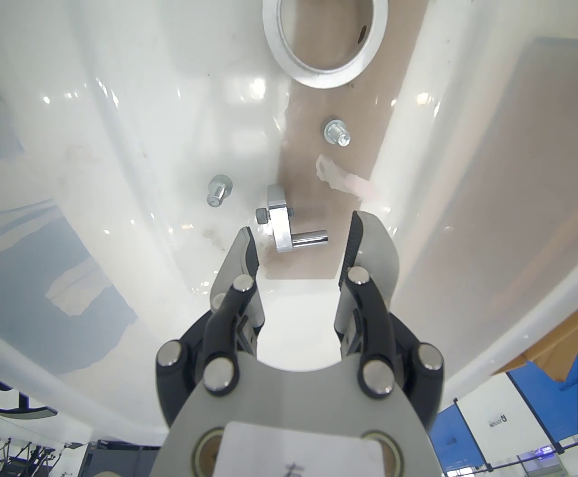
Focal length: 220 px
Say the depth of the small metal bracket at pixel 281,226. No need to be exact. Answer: 0.13 meters
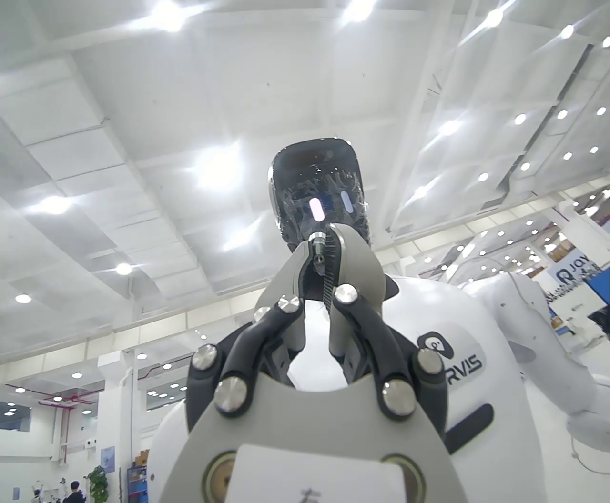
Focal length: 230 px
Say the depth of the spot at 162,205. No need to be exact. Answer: 3.54 meters
